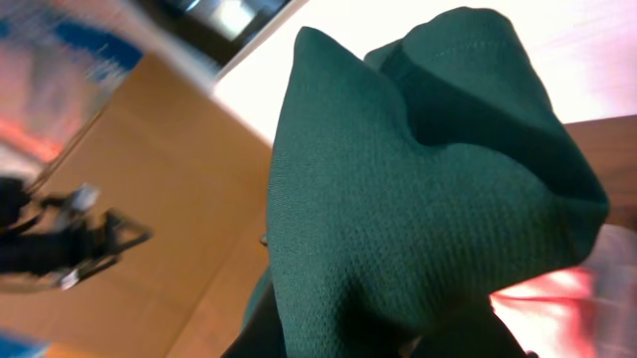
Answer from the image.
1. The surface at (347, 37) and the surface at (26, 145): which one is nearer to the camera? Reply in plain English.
Out of the surface at (347, 37) and the surface at (26, 145), closest to the camera is the surface at (347, 37).
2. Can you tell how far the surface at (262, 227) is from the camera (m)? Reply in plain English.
Relative to the camera, the surface at (262, 227) sits at a depth of 1.053 metres.
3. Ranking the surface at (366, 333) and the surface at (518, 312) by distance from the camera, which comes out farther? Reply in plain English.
For the surface at (366, 333) versus the surface at (518, 312), the deeper object is the surface at (518, 312).
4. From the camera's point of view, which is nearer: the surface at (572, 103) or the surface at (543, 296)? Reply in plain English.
Looking at the surface at (572, 103) and the surface at (543, 296), what sits nearer the lens is the surface at (543, 296).
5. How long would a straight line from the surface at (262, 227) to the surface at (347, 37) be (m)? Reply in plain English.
The Euclidean distance from the surface at (262, 227) to the surface at (347, 37) measures 0.684 metres.
